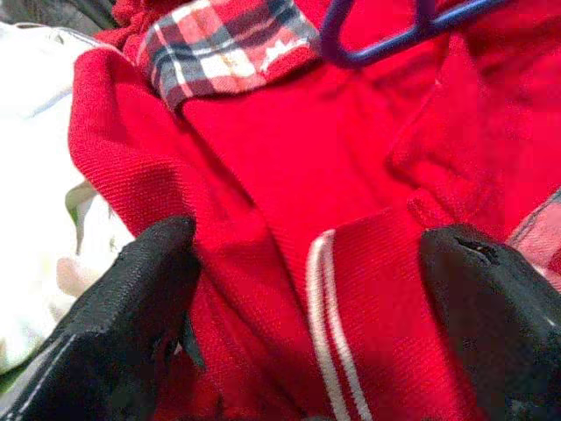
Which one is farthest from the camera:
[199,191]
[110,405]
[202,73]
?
[202,73]

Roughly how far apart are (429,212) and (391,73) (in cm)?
5.6

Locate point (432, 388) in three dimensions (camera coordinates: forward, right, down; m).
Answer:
(0.080, 0.034, 0.041)

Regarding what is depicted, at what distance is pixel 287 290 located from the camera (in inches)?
3.59

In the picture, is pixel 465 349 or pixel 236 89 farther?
pixel 236 89

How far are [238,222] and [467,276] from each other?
58 millimetres

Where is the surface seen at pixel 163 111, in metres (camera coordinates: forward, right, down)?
(0.139, -0.047, -0.039)

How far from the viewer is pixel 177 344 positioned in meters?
0.08

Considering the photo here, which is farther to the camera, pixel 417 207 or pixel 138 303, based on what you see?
pixel 417 207

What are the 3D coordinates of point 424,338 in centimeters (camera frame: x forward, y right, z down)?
(8.6, 3.5, 3.1)

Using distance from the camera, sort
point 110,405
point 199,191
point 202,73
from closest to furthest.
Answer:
point 110,405 → point 199,191 → point 202,73

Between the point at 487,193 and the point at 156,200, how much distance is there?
96 millimetres

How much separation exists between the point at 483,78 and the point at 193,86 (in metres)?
0.10

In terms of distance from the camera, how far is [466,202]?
10.0 centimetres

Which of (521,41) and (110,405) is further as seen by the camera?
(521,41)

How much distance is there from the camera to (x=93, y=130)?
112 mm

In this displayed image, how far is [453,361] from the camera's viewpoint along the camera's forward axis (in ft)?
0.27

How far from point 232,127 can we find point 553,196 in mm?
102

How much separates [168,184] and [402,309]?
71 mm

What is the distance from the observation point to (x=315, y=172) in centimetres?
11.1

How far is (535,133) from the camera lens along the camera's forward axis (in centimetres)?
10.9

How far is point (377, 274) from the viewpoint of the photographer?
93mm

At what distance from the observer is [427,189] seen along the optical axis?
0.10 m
